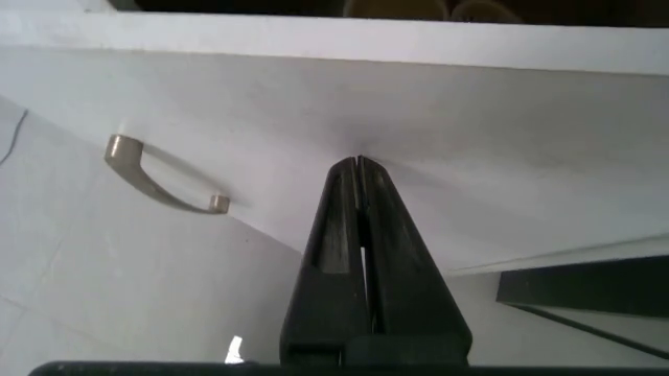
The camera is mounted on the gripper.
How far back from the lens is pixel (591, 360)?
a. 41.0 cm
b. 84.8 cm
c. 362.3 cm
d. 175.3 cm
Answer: b.
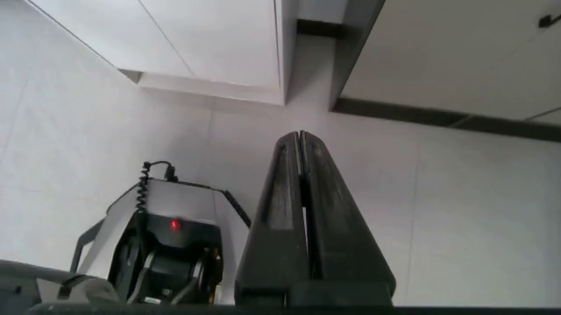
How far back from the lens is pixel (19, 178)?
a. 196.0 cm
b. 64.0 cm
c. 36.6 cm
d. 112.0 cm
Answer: d.
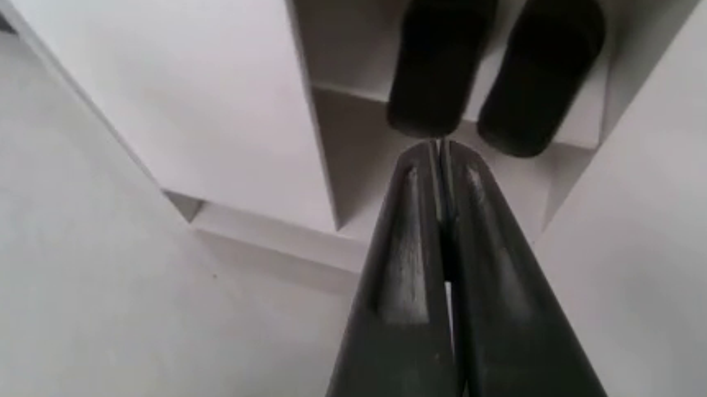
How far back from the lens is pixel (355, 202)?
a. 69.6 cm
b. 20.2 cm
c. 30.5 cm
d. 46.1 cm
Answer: a.
